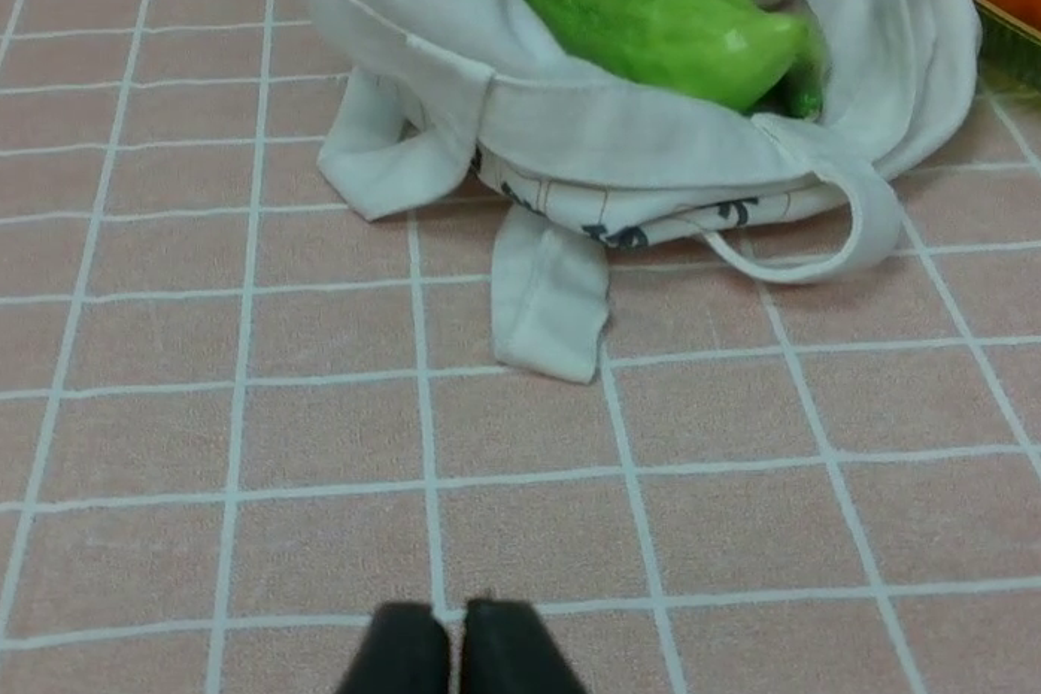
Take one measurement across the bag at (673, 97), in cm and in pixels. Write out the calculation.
True size ~ 18.9 cm
Edges: (343, 97), (973, 97)
Size in the image = 973 - 343 = 630 px
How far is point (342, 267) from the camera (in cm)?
38.4
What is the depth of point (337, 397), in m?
0.34
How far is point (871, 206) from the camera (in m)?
0.35
